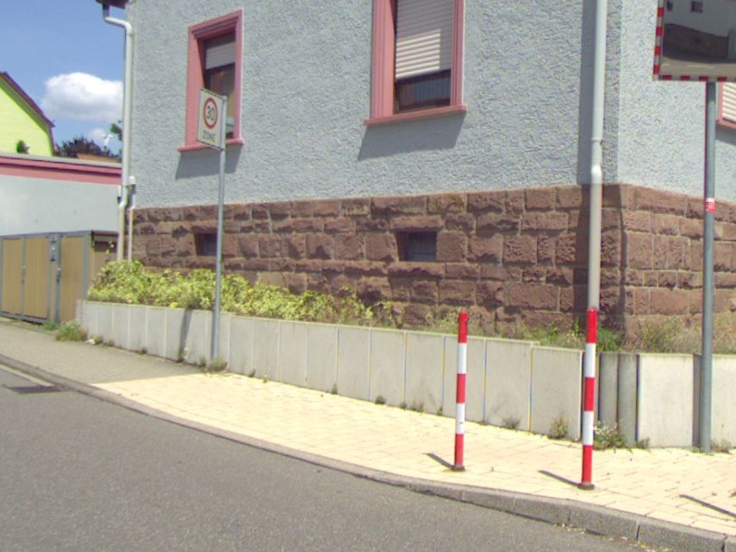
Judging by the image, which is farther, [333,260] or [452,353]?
[333,260]

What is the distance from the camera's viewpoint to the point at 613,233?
802cm

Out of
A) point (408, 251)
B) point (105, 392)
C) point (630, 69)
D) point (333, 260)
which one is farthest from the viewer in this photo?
point (333, 260)

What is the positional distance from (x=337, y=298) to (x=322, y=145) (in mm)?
1906

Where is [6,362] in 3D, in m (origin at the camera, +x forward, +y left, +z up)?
(11.71, 4.57, -1.06)

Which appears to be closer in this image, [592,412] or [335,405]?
[592,412]

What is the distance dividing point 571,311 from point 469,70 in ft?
8.66

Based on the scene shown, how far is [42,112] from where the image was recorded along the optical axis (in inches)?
1750

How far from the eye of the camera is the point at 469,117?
30.6 feet

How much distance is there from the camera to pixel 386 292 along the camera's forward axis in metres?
10.1

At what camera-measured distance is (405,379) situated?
866cm

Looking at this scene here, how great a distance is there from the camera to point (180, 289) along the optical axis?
12.6 meters

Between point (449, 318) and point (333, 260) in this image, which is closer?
point (449, 318)

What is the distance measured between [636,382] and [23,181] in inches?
637

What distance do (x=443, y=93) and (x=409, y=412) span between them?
3.48 m

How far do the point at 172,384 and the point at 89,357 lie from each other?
2549 millimetres

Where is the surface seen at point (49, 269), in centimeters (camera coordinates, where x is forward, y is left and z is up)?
(1575, 542, 11)

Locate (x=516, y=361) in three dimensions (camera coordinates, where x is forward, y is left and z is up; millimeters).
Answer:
(7669, -1241, -692)

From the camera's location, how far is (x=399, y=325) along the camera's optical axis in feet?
32.3

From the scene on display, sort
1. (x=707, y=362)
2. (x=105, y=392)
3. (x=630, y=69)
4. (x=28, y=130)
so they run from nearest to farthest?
(x=707, y=362)
(x=630, y=69)
(x=105, y=392)
(x=28, y=130)

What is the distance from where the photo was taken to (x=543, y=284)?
8588 millimetres

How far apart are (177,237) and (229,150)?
5.38ft

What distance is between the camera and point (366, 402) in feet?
28.9
